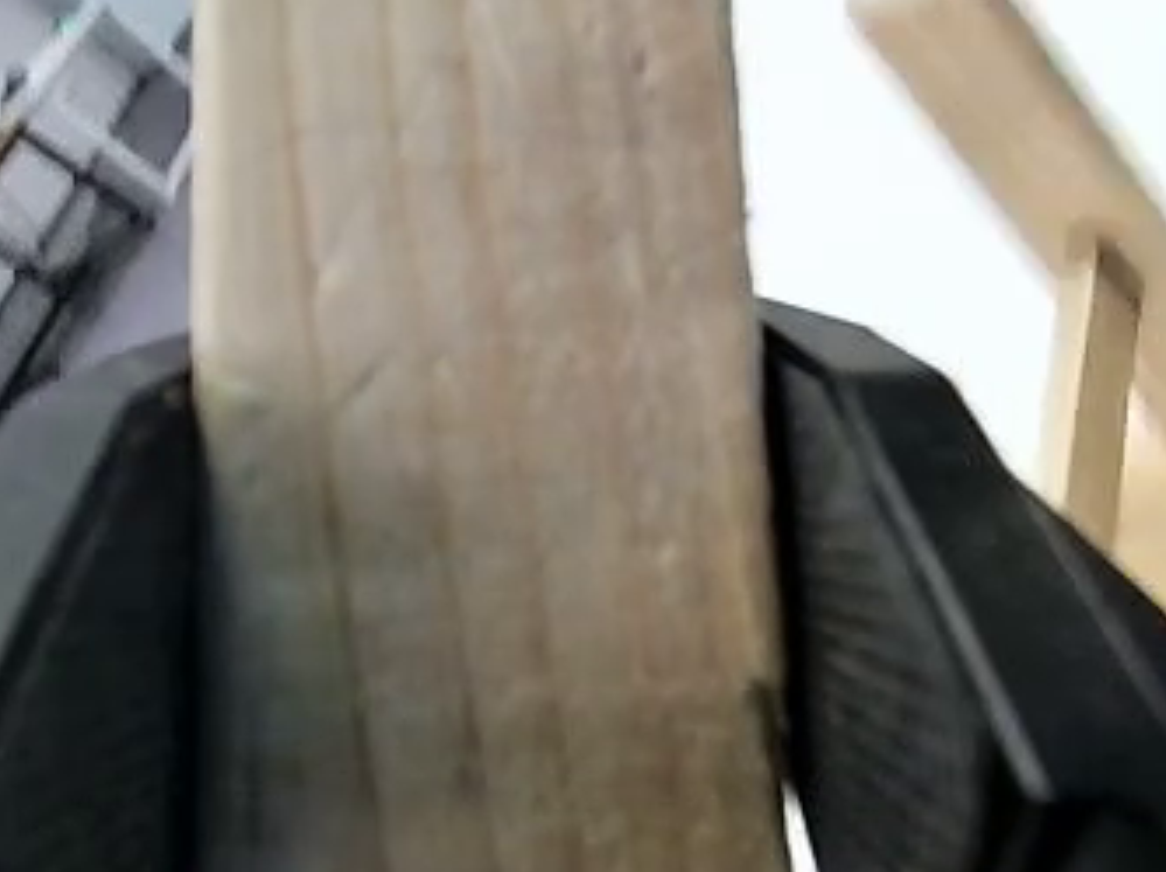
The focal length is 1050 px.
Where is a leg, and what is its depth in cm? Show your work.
Pixel: (467, 278)
Endpoints: (193, 245), (743, 238)
Apparent span = √((743 − 193)² + (245 − 238)²) = 550 px
Physical span ≈ 3.9 cm
Depth = focal length × physical span / apparent span = 1050 × 3.9 / 550 = 7.4 cm
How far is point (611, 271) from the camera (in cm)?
7.4
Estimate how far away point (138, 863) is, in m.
0.065
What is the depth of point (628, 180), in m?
0.075
